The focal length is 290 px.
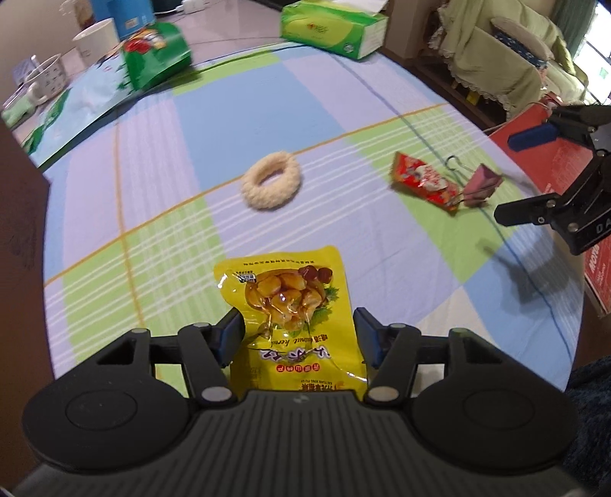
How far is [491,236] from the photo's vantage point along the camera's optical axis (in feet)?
0.701

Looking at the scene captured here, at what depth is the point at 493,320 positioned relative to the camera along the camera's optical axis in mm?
178

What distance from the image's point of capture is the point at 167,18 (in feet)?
1.513

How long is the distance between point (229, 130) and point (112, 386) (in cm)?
24.9

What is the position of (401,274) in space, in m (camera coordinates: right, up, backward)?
(0.073, -0.022, -0.194)

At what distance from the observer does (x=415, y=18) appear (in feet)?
4.475

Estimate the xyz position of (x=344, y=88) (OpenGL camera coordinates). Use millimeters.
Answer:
(51, 182, -297)

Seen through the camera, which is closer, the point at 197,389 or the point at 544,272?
the point at 197,389

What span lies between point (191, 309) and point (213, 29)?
50.4cm

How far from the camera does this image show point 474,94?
1447 millimetres

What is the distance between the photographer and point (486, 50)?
1122mm

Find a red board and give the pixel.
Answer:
(553, 164)

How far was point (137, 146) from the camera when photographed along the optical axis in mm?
244

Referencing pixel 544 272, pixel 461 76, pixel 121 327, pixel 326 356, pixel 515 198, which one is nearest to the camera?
pixel 326 356

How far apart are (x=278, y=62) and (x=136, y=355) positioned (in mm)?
373

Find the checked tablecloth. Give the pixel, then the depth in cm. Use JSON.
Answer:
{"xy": [237, 114], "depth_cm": 26.6}

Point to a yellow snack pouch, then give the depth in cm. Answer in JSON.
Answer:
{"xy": [290, 302], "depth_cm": 15.7}

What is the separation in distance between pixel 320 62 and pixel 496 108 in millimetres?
1831

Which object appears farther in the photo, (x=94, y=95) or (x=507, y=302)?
(x=94, y=95)

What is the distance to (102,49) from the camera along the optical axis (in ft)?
1.057
